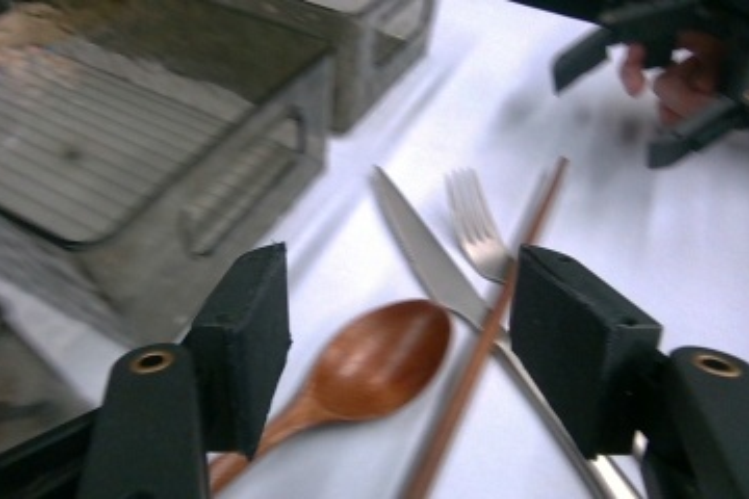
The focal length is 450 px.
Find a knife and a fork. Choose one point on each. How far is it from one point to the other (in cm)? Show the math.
Knife: pixel (444, 279), depth: about 22.5 cm
Fork: pixel (485, 250), depth: about 24.1 cm
Gap across the image: about 2.9 cm
Depth gap = 24.1 - 22.5 = 1.6 cm
Distance = sqrt(gap across the image^2 + depth gap^2) = sqrt(2.9^2 + 1.6^2) = 3.3 cm
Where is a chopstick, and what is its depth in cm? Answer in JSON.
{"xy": [460, 400], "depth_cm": 18.6}
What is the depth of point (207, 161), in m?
0.161
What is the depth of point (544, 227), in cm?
26.1
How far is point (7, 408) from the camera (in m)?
0.124
